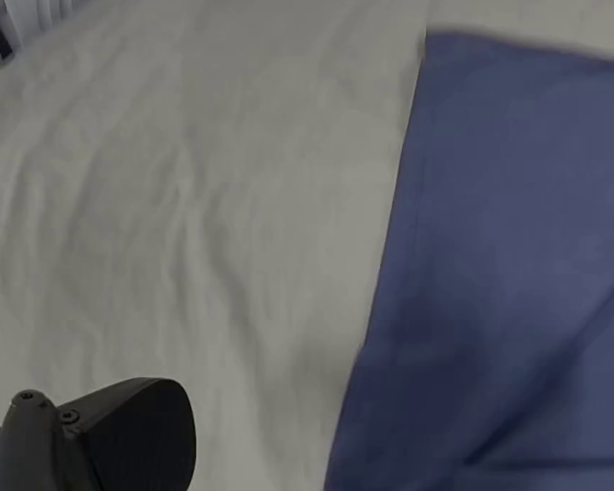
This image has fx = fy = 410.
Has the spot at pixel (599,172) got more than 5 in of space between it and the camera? yes
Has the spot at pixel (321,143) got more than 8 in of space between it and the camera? yes
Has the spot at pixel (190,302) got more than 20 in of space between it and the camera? no
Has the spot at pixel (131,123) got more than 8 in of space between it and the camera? yes
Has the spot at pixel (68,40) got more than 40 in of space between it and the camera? no
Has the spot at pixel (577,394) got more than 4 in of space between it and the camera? yes
